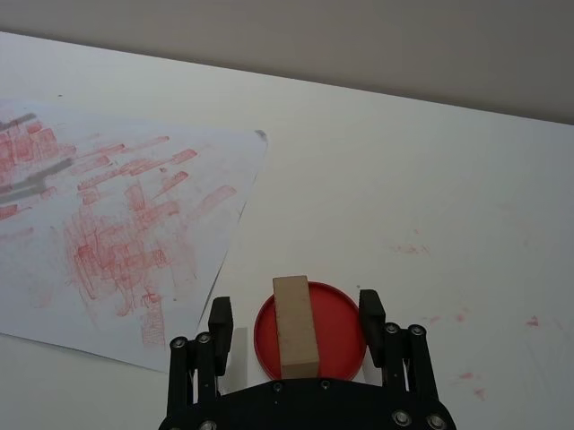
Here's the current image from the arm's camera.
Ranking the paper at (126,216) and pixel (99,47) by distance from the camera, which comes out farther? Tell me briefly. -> My answer is pixel (99,47).
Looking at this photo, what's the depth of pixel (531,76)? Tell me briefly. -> Approximately 31.9 centimetres.
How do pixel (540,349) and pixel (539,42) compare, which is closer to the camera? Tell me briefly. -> Pixel (540,349) is nearer the lens.
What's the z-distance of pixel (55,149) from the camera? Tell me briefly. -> Estimated at 29.9 centimetres.
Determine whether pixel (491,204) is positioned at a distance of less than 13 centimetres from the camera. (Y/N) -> N.
